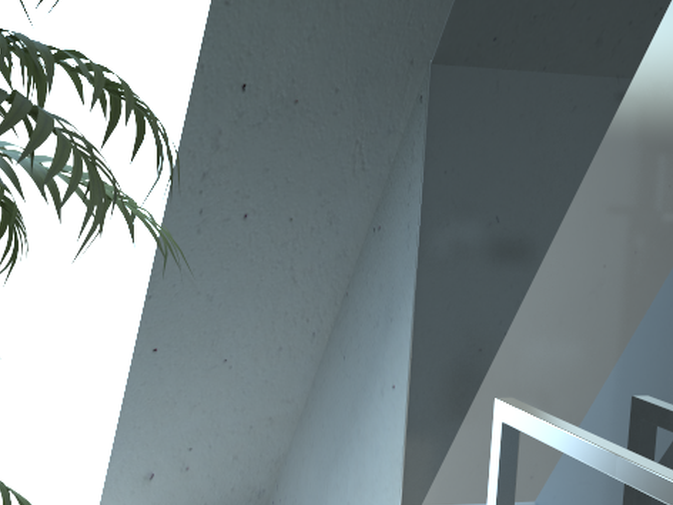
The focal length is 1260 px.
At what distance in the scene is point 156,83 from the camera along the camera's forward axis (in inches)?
101

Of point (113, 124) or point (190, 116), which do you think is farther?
point (190, 116)

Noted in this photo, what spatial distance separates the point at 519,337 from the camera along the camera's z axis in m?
2.03

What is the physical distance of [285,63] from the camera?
229 cm

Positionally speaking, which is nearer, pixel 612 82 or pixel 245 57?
pixel 612 82

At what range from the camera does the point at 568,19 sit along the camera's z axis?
1912mm

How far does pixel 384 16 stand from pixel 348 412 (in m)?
0.89

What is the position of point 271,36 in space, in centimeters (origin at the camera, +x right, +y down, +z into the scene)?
(-12, -38, 224)

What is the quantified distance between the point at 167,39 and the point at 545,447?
1.10 metres

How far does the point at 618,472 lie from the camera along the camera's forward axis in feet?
5.03

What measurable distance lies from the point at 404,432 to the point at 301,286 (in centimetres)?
43

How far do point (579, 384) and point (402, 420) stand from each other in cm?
65

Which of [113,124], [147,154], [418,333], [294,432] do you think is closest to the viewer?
[113,124]

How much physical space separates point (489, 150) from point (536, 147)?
16 cm

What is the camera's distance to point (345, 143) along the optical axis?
2.46 m

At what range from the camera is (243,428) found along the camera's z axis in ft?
9.82

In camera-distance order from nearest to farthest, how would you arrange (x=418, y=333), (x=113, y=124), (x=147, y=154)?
1. (x=113, y=124)
2. (x=418, y=333)
3. (x=147, y=154)

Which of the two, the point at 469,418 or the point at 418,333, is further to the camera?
the point at 418,333

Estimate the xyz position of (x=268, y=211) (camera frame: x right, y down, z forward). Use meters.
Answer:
(-0.14, -0.08, 2.53)

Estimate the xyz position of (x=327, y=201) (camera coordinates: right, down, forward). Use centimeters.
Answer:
(-2, -10, 255)

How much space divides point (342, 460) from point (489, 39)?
1033 millimetres

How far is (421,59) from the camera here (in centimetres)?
236

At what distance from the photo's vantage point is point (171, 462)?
302 cm
